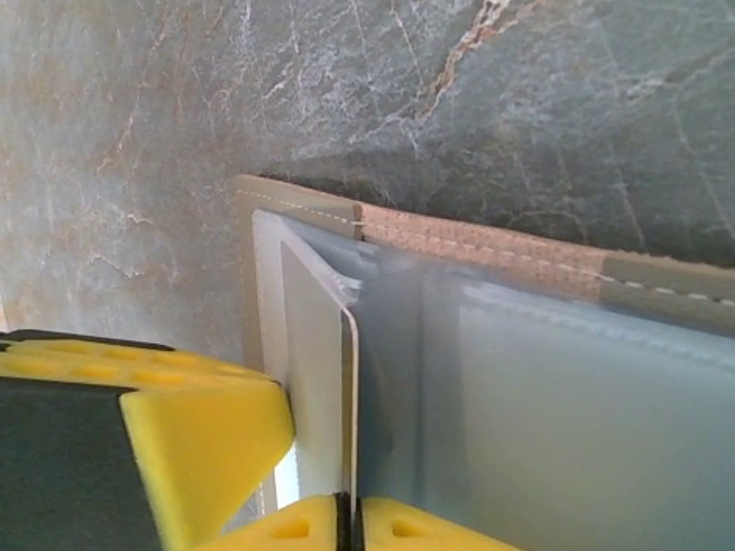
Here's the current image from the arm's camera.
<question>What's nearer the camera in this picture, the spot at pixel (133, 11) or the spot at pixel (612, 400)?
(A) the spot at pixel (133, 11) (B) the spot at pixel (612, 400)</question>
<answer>B</answer>
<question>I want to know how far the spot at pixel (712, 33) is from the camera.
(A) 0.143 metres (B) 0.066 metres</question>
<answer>B</answer>
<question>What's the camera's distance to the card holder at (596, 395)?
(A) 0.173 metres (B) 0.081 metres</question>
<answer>B</answer>
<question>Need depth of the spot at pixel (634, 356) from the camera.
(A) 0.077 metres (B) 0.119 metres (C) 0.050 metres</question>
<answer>A</answer>
